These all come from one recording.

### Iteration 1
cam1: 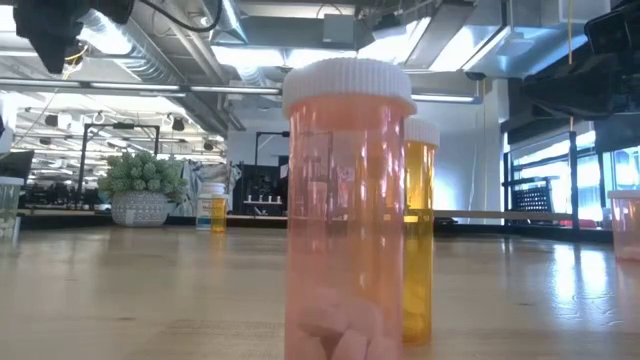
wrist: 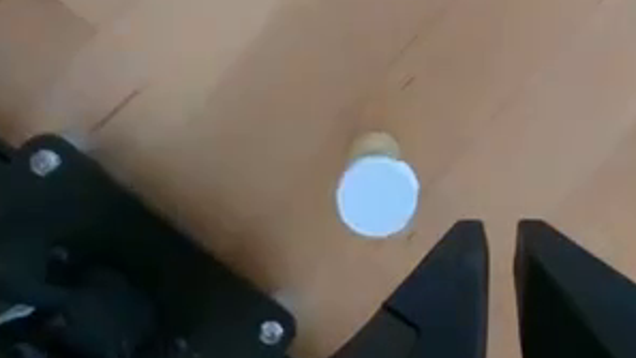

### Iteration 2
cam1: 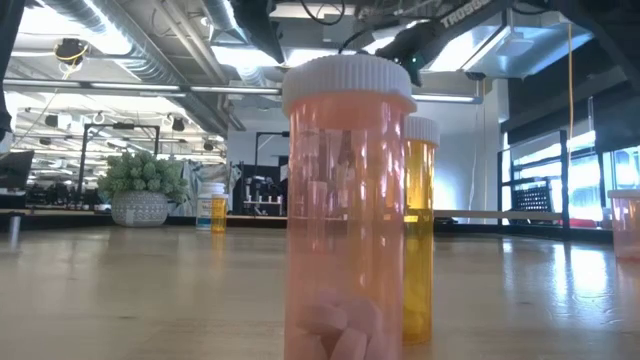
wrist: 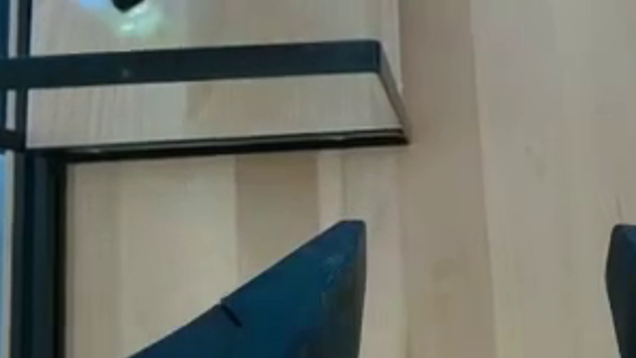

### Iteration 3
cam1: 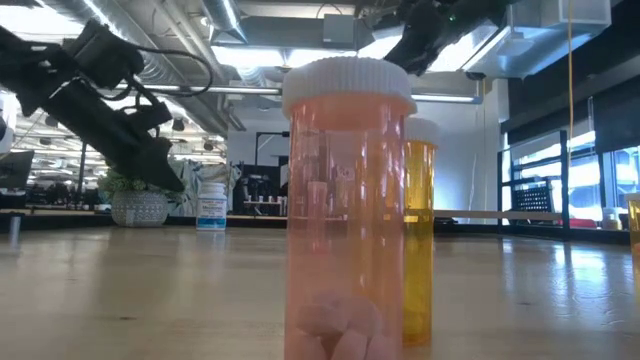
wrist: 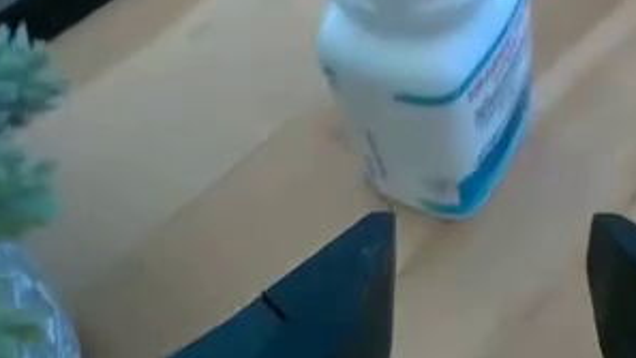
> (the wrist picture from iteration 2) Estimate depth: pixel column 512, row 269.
Around 38.2 centimetres
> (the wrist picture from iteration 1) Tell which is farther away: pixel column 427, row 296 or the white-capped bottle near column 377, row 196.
The white-capped bottle near column 377, row 196
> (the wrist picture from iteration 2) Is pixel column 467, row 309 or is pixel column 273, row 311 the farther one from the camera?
Pixel column 467, row 309
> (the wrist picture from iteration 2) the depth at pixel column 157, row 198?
Around 42.2 centimetres
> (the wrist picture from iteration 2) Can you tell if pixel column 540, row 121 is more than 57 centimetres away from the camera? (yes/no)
No
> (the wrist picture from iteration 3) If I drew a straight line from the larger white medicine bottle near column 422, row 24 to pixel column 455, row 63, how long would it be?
Around 1.1 centimetres
